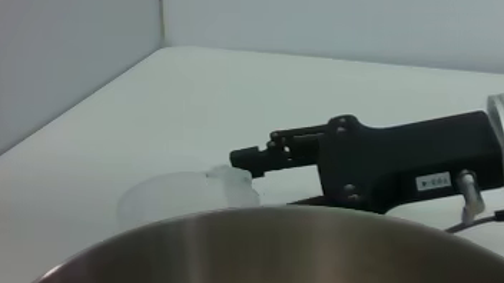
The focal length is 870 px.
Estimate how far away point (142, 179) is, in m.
0.62
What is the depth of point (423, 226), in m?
0.38
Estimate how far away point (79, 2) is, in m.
0.74
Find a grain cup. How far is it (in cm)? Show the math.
Position in the image: (186, 199)
Edges: (117, 207), (251, 182)
Apparent size = sqrt((251 - 117)^2 + (207 - 182)^2) = 136 px
True size: about 9.5 cm
Distance = focal length * true size / apparent size = 870 * 9.5 / 136 = 60.8 cm
